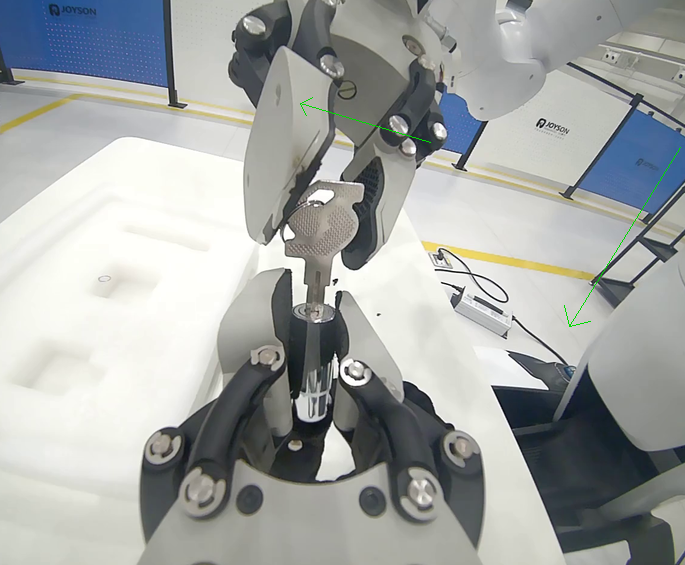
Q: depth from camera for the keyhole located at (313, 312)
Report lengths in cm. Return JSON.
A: {"answer_cm": 10.6}
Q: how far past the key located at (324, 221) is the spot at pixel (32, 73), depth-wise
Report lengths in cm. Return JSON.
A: {"answer_cm": 204.3}
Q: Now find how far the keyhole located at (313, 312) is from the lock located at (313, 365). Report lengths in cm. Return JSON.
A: {"answer_cm": 2.0}
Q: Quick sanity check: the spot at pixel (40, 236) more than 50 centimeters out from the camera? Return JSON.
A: {"answer": false}
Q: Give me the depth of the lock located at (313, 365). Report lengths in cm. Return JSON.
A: {"answer_cm": 10.6}
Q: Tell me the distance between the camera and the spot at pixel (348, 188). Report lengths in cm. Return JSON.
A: {"answer_cm": 10.4}
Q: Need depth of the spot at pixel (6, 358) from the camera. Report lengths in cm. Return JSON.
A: {"answer_cm": 16.4}
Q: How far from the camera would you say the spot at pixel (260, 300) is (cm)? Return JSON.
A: {"answer_cm": 9.8}
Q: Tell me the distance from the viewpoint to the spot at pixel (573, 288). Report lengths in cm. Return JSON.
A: {"answer_cm": 200.7}
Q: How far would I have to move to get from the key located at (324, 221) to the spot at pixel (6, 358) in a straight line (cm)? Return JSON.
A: {"answer_cm": 24.9}
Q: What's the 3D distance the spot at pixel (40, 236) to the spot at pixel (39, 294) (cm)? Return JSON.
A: {"answer_cm": 8.2}
